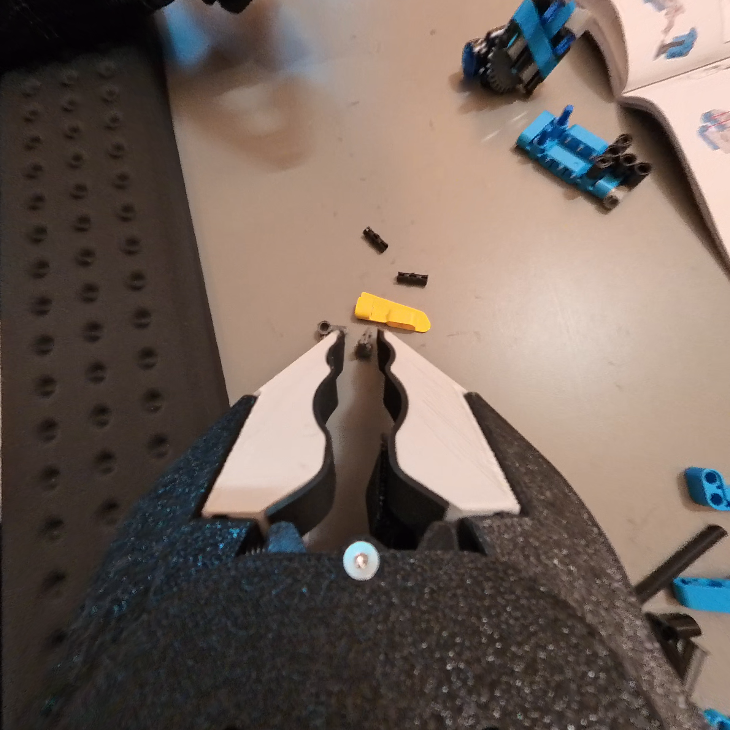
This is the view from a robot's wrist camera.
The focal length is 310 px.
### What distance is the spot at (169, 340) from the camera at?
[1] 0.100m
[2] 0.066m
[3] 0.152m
[3] 0.152m

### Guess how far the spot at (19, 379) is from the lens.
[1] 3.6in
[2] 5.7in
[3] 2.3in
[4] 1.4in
[2] 5.7in

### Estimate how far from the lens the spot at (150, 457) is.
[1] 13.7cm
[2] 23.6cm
[1] 13.7cm

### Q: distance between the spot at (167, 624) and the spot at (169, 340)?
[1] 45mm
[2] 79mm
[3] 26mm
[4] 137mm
[4] 137mm

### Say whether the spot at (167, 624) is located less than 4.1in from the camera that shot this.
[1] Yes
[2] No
[1] Yes

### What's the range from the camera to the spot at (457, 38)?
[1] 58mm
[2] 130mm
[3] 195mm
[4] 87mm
[3] 195mm

